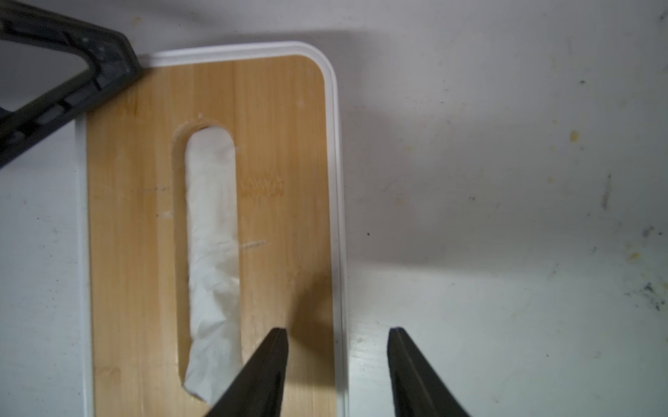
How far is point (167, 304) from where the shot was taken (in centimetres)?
11.1

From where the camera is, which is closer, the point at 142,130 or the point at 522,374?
the point at 142,130

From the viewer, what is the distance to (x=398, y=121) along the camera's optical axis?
15.9 centimetres

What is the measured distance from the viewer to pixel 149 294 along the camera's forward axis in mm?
111

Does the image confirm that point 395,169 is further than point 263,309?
Yes

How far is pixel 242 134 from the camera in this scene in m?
0.10

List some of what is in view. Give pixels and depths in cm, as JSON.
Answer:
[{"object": "tissue paper", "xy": [211, 253], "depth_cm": 11.7}, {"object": "wooden lid", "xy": [278, 144], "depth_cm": 10.5}]

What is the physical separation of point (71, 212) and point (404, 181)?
0.24 metres

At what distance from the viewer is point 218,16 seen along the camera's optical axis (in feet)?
0.54

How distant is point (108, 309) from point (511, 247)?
22.9 centimetres

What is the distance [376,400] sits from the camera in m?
0.16

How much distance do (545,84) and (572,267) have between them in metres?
0.11

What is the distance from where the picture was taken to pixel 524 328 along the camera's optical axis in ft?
0.51

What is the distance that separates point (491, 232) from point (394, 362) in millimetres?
114

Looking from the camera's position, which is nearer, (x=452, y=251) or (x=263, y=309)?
(x=263, y=309)

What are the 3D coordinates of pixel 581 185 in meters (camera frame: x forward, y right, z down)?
(0.152, 0.162, -0.013)

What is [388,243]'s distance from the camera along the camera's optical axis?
159 mm

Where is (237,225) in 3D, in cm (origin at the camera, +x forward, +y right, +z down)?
(10.8, -4.4, 0.8)
